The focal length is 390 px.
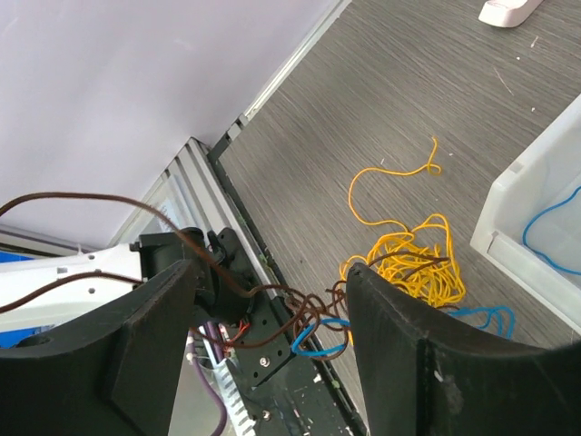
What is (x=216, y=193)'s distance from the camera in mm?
578

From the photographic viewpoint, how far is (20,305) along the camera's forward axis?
31.5 centimetres

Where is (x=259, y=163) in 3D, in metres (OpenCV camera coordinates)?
(-0.043, -0.074, 0.539)

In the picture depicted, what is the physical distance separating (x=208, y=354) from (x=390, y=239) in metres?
0.274

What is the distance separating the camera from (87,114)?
557 millimetres

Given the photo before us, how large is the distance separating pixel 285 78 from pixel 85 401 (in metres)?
0.545

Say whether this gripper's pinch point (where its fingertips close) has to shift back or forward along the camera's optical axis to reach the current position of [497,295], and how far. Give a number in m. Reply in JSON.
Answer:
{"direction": "forward", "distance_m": 0.168}

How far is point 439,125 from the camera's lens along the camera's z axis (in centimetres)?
39.1

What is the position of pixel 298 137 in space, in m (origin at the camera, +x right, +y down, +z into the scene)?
(0.009, -0.103, 0.508)

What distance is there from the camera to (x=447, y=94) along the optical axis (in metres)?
0.396

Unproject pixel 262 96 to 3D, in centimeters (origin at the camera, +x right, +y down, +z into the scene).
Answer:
(-4.2, -18.1, 58.9)

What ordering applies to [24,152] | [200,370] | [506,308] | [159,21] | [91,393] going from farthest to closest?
[24,152] → [159,21] → [200,370] → [506,308] → [91,393]

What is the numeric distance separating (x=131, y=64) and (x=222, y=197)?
0.735 ft

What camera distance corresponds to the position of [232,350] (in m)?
0.462

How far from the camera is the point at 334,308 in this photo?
403 millimetres

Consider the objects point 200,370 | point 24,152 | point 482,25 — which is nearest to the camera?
point 482,25

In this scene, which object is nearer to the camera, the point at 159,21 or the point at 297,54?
the point at 159,21

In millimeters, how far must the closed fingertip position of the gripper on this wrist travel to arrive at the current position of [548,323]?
250

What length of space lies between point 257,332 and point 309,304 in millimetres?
72

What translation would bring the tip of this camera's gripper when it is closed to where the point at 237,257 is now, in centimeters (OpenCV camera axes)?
(-5.9, 3.1, 35.0)

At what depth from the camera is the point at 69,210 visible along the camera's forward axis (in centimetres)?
65.3

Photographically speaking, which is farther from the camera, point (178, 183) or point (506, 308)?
point (178, 183)

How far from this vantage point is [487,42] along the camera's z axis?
1.266 ft

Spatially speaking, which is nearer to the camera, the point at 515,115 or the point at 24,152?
the point at 515,115

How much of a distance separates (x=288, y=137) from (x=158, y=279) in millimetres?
421

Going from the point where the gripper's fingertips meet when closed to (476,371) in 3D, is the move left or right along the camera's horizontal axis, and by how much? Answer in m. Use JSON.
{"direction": "right", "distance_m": 0.035}

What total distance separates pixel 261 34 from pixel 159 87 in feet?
0.572
